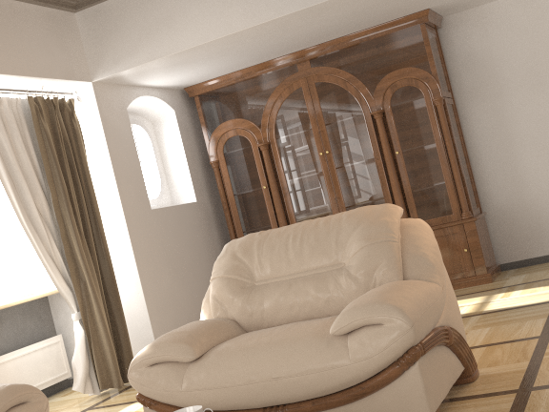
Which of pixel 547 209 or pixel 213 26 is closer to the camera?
pixel 213 26

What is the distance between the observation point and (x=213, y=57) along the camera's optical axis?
6782 millimetres

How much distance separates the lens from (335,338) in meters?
3.32

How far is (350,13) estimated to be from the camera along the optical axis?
6394 mm

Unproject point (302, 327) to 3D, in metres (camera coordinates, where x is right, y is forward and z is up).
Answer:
(0.12, 3.51, -0.51)

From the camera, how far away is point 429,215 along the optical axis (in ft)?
23.3

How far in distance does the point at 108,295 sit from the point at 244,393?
3.12m

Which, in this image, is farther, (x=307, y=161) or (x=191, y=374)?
(x=307, y=161)

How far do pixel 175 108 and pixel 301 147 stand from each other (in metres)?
1.22

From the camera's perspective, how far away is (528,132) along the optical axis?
23.9ft

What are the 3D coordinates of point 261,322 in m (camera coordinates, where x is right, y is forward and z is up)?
(-0.06, 3.96, -0.55)

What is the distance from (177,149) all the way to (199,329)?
4124mm

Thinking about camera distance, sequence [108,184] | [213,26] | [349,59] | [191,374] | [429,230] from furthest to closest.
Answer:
[349,59]
[108,184]
[213,26]
[429,230]
[191,374]

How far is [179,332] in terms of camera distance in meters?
3.72

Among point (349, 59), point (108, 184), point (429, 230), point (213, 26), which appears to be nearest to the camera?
point (429, 230)

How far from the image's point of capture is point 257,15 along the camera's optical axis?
6.00 metres

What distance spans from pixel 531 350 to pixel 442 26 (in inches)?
158

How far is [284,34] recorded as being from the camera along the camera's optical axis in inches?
258

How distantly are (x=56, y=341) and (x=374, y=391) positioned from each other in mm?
4069

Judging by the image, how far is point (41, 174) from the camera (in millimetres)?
6021

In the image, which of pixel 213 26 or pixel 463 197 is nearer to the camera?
pixel 213 26

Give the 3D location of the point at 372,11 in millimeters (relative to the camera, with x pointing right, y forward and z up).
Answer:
(753, 6518, 1495)

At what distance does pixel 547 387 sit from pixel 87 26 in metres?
4.53
